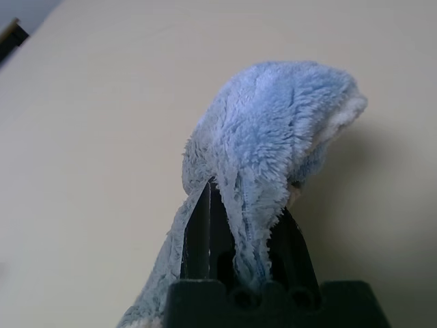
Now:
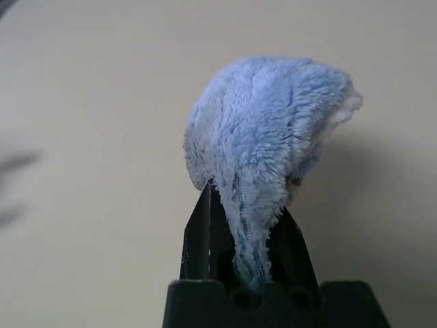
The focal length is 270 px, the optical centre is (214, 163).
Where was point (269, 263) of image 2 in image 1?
on the gripper
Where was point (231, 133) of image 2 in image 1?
moved
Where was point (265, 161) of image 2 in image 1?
moved
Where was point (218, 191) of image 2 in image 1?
on the gripper
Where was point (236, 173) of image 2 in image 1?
moved
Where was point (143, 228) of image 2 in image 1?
out of view
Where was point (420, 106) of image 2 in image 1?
out of view
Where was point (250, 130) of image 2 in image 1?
moved
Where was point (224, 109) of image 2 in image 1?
moved
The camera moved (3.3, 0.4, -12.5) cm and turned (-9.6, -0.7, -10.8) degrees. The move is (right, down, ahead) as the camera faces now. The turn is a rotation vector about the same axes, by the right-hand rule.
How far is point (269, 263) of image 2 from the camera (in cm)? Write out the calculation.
Match in image 1: it moves with the camera, so can't triangulate
Depth ≈ 7.8 cm
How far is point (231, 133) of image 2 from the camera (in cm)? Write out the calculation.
Match in image 1: it moved, so can't triangulate
Depth ≈ 9.2 cm
